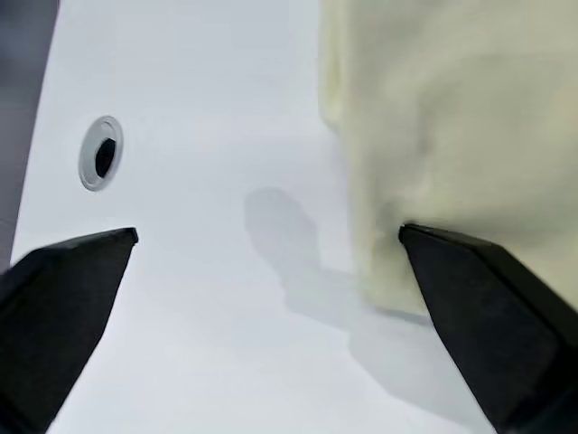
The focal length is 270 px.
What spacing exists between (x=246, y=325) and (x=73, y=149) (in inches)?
11.13

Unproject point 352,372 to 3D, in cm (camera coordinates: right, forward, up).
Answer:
(2.7, 11.8, -6.1)

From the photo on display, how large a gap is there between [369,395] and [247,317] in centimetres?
7.2

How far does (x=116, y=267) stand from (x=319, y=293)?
0.084 metres

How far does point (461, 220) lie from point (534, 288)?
40mm

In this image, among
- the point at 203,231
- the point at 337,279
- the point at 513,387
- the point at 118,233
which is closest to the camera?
the point at 513,387

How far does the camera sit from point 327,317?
12.8 centimetres

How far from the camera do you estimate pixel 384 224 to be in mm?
95

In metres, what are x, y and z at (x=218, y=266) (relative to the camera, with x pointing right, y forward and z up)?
(-0.044, 0.168, -0.022)

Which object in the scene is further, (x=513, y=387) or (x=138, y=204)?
(x=138, y=204)

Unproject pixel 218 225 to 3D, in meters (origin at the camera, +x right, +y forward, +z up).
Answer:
(-0.045, 0.173, 0.003)

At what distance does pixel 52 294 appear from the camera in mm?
62

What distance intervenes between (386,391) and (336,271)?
5.2cm

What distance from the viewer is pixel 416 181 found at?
9.5cm

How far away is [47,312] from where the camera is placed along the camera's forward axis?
6.1cm

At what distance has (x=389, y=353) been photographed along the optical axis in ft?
0.366

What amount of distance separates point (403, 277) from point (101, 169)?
0.923 feet

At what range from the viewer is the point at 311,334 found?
131 mm

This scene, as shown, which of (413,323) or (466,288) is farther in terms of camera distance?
(413,323)

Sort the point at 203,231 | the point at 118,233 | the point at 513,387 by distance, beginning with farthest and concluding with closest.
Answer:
the point at 203,231
the point at 118,233
the point at 513,387

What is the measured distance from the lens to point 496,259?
0.062 meters

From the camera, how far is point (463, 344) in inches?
2.70

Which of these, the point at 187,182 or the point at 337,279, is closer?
the point at 337,279
